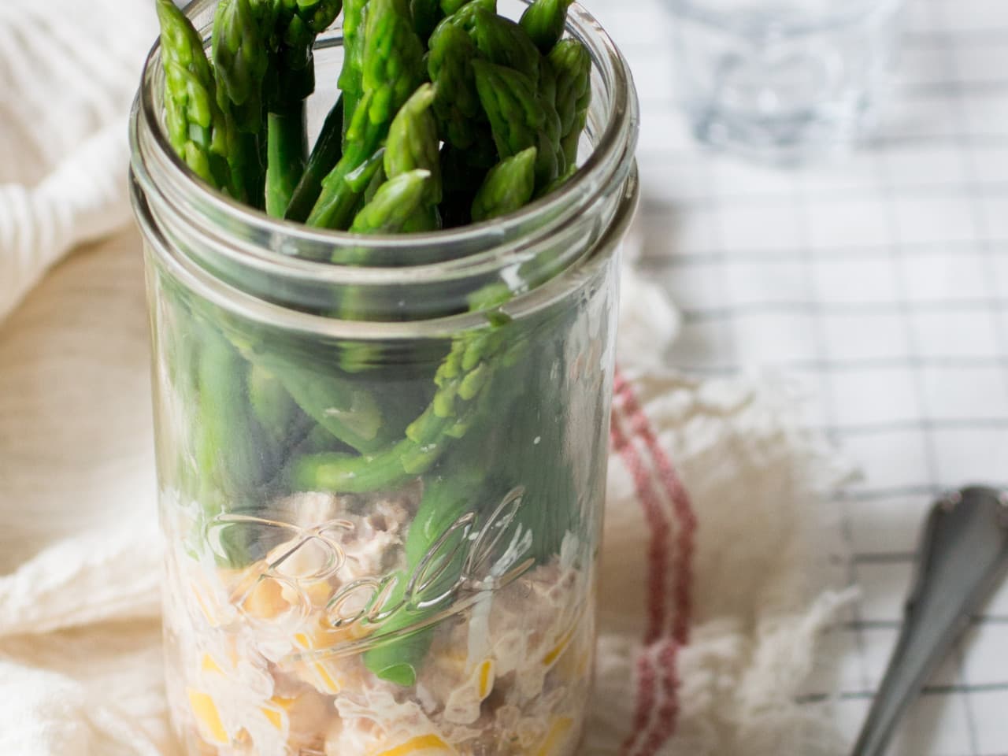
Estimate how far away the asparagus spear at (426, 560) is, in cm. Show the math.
Edges: (475, 465), (398, 684)
Actual size ≈ 5.0 cm
Apparent size = √((475 - 398)² + (684 - 465)²) = 232 px
Focal length ≈ 2260 px
Distance from the camera = focal length · actual size / apparent size = 2260 · 5.0 / 232 = 48.7 cm
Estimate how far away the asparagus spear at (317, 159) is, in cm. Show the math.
Edges: (341, 95), (288, 220)
Actual size ≈ 2.9 cm
Apparent size = √((341 - 288)² + (220 - 95)²) = 136 px
Distance from the camera = focal length · actual size / apparent size = 2260 · 2.9 / 136 = 48.2 cm
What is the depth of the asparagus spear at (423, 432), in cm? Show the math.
Edges: (293, 487), (512, 319)
Actual size ≈ 5.8 cm
Apparent size = √((512 - 293)² + (487 - 319)²) = 276 px
Distance from the camera = focal length · actual size / apparent size = 2260 · 5.8 / 276 = 47.5 cm
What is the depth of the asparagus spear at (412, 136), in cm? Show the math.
Edges: (424, 83), (432, 203)
Actual size ≈ 2.4 cm
Apparent size = √((432 - 424)² + (203 - 83)²) = 120 px
Distance from the camera = focal length · actual size / apparent size = 2260 · 2.4 / 120 = 45.2 cm
